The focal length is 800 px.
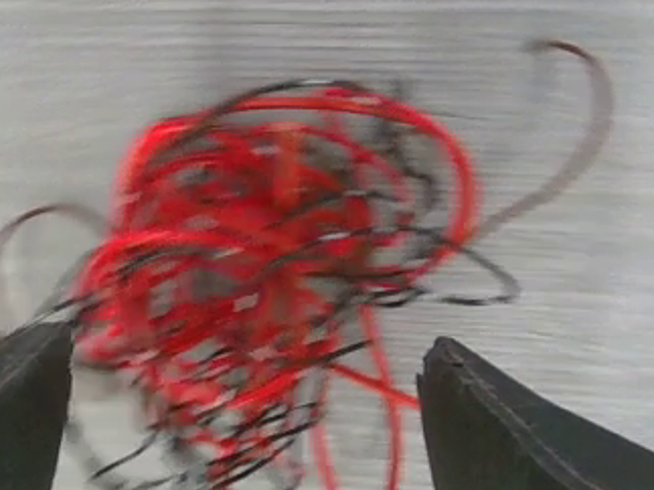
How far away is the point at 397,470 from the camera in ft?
0.839

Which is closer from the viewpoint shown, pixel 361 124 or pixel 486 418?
pixel 486 418

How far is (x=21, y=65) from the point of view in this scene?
24.6 cm

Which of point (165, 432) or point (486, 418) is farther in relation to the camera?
point (165, 432)

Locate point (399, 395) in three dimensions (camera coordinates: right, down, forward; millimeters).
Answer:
(22, 48, 252)

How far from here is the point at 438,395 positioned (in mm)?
138

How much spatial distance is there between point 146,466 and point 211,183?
9.9cm

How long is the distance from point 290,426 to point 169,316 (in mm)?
54

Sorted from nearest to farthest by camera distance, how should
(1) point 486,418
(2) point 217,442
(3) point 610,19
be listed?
1. (1) point 486,418
2. (3) point 610,19
3. (2) point 217,442

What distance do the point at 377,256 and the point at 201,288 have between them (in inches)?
2.16

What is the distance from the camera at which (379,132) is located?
24.3cm

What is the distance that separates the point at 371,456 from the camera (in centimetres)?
25.5

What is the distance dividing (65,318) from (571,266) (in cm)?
16.1

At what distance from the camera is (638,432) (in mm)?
250

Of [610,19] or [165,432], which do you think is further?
[165,432]

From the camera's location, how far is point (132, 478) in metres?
0.261

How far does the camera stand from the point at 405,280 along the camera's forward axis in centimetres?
24.7

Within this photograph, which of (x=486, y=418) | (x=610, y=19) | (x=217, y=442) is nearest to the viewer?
(x=486, y=418)

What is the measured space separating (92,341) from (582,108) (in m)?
0.168

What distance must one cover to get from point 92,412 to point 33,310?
0.039 metres

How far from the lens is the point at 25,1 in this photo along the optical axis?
0.243m

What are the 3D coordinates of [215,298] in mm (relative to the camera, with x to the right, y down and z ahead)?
(-34, 16, 237)

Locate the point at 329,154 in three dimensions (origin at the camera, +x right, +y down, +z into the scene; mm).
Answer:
(0, -27, 244)
